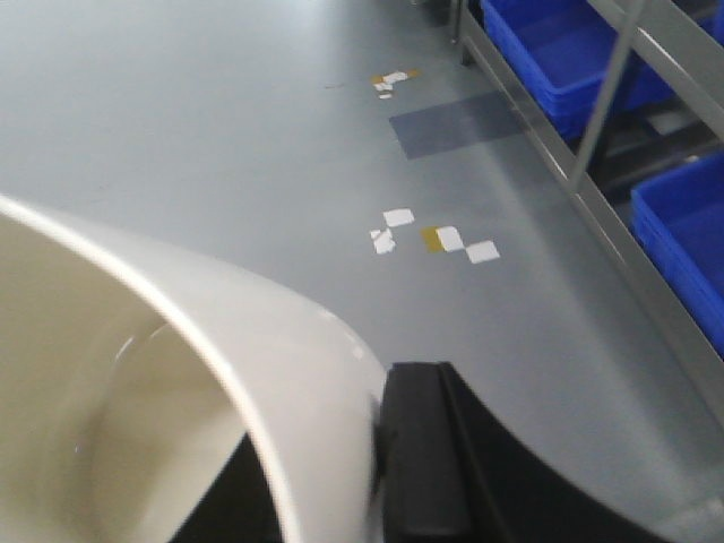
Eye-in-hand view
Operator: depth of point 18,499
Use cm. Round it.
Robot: around 16 centimeters
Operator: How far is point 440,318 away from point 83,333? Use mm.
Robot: around 1047 millimeters
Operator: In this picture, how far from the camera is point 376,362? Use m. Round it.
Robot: around 0.15 meters
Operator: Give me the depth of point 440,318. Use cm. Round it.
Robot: around 118 centimeters
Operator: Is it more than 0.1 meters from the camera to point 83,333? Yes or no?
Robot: yes
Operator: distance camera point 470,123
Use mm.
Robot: around 1501 millimeters
